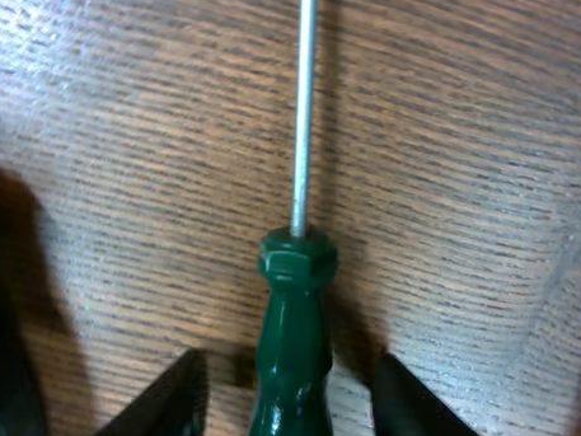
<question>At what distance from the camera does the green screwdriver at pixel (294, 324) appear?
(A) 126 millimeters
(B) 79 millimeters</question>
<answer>B</answer>
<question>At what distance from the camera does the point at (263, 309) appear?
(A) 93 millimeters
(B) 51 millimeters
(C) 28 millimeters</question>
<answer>A</answer>
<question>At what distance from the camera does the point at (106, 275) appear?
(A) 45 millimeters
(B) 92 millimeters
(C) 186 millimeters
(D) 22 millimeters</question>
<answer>B</answer>
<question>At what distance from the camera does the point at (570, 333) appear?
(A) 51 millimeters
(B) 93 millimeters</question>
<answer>B</answer>
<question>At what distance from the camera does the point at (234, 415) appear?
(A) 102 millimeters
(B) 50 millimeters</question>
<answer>A</answer>
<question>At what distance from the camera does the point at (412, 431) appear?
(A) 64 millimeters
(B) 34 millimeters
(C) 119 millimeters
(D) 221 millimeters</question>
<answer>A</answer>
